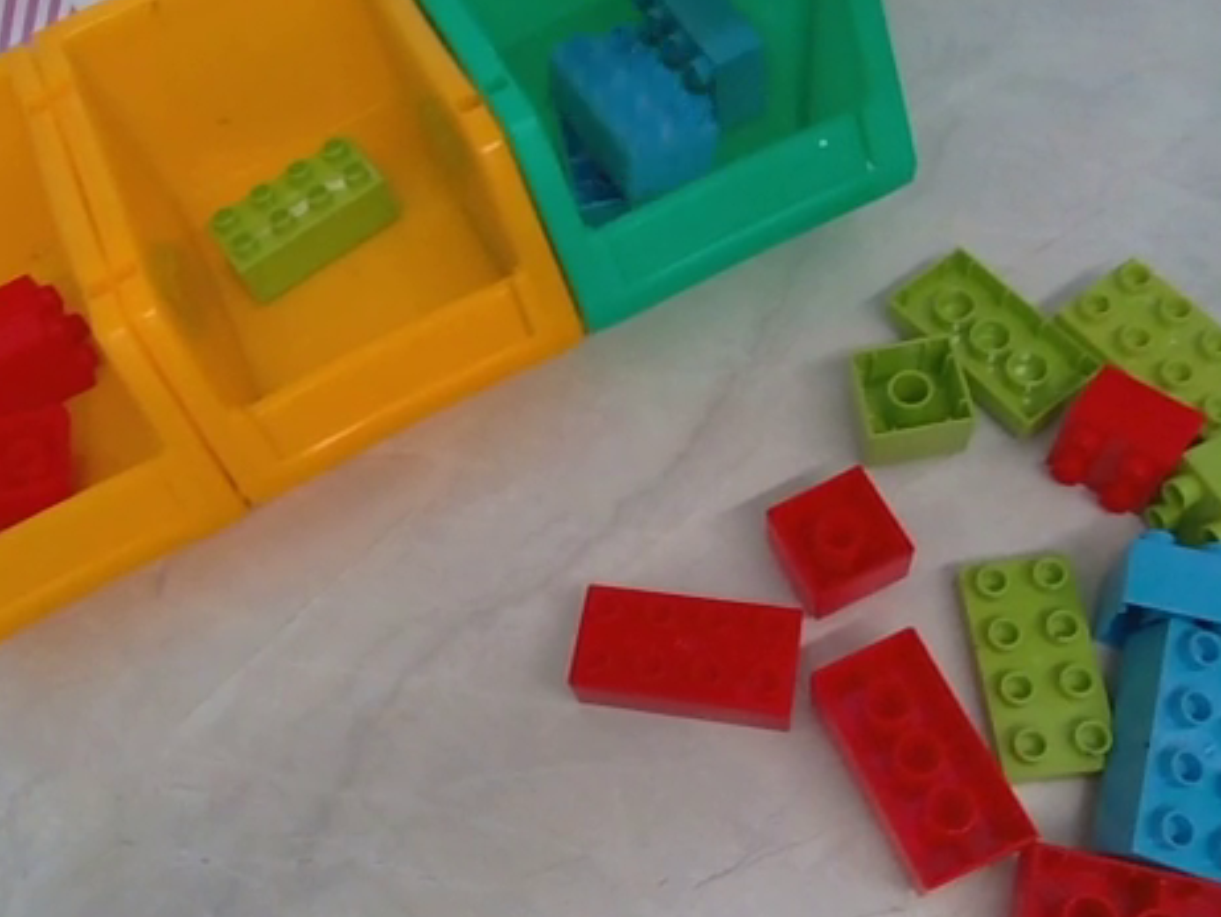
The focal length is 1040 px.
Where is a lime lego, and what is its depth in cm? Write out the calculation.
Pixel: (305, 215)
Endpoints: (230, 266), (376, 170)
Apparent size = sqrt((376 - 230)**2 + (266 - 170)**2) = 175 px
Real size ~ 6.4 cm
Depth = focal length * real size / apparent size = 1040 * 6.4 / 175 = 38.0 cm
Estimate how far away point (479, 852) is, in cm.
30.3
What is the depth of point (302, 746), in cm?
32.4
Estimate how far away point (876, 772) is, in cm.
27.3
